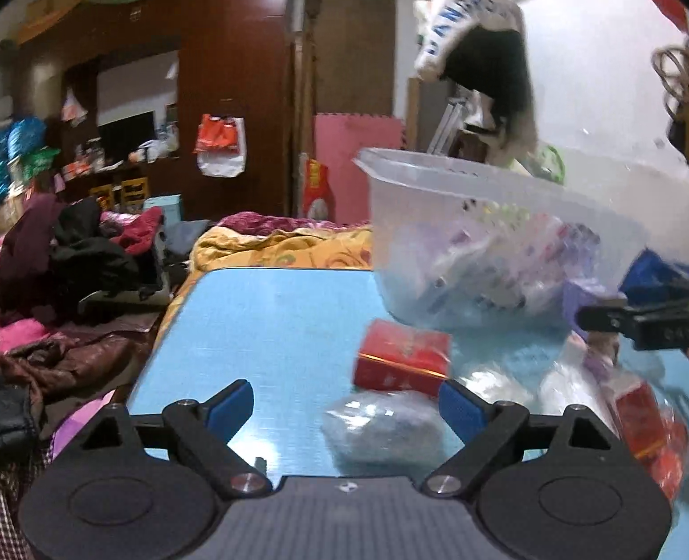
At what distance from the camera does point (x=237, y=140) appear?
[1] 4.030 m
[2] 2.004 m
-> 2
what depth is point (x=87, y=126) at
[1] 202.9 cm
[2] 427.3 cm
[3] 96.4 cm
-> 1
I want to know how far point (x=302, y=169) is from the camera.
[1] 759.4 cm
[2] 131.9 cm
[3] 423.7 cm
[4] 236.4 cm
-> 4
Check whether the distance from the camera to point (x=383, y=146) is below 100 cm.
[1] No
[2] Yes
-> 1
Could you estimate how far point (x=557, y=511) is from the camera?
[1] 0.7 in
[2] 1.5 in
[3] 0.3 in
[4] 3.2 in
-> 2
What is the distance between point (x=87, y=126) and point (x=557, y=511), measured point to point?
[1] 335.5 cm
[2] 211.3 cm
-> 1
